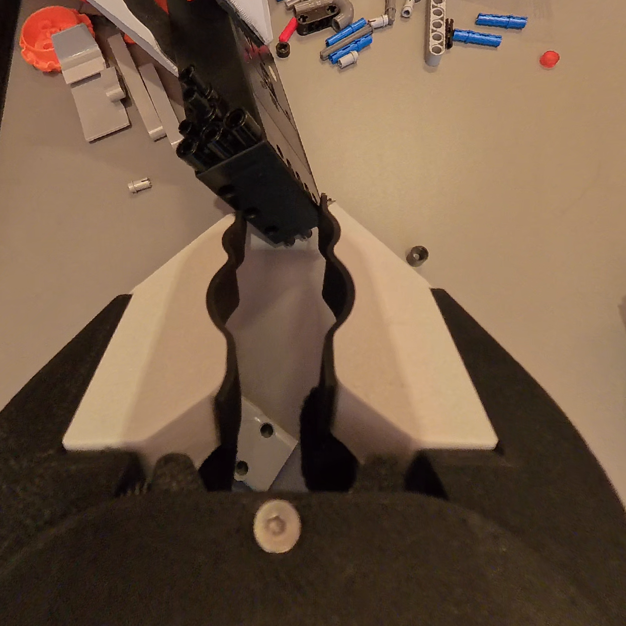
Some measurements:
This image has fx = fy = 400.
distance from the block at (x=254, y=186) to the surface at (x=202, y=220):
3 inches
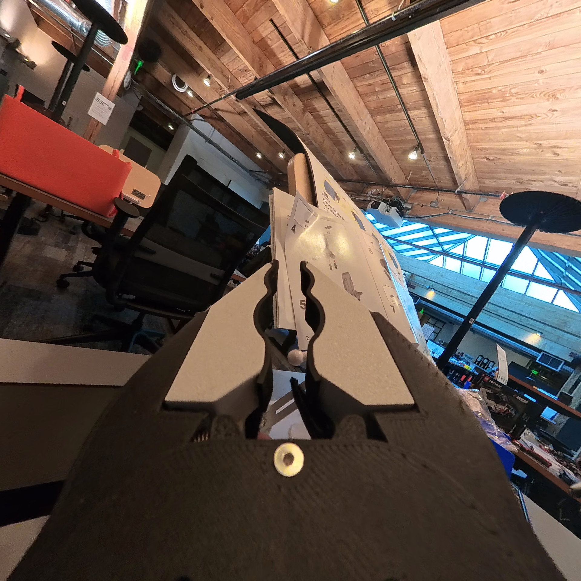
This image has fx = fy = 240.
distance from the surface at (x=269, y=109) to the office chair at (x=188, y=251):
204 inches
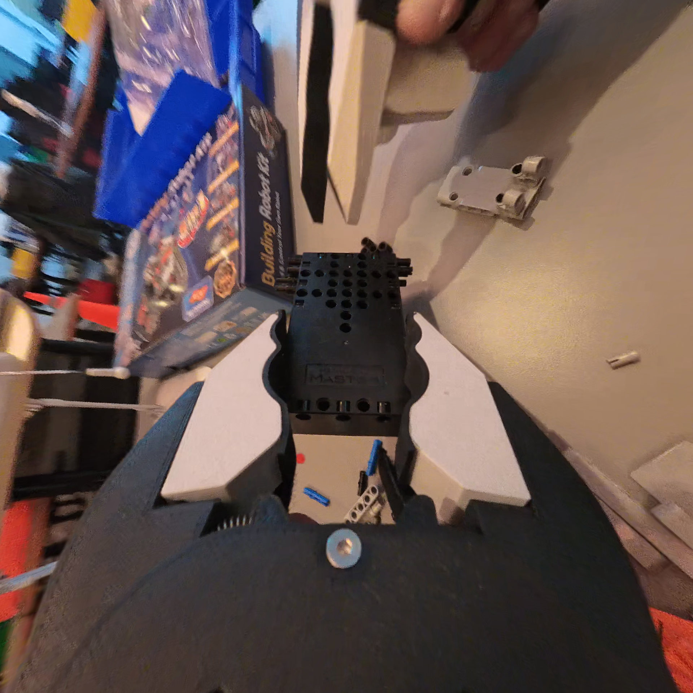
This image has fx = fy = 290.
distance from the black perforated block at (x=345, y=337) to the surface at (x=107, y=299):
165 inches
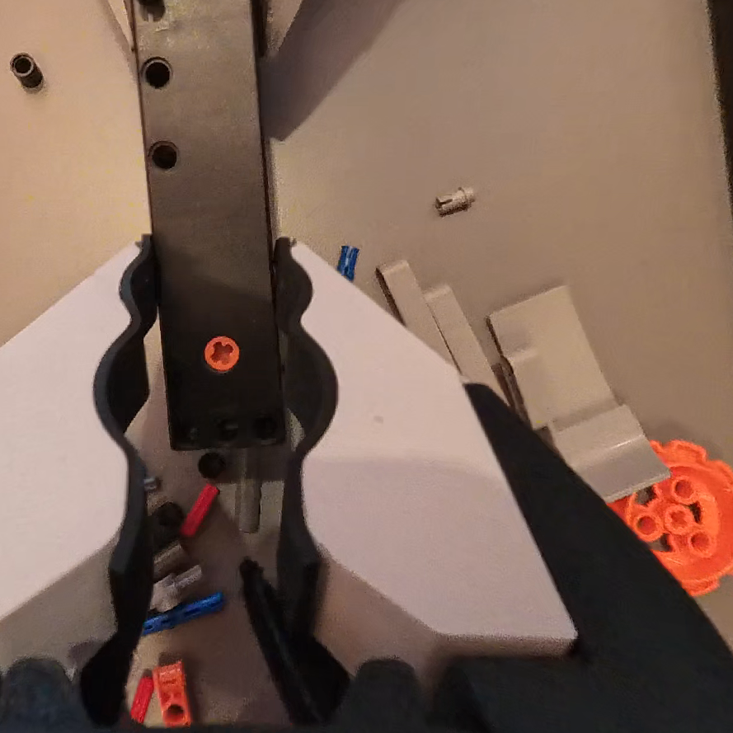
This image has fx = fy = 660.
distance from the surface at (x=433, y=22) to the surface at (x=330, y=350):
6 inches
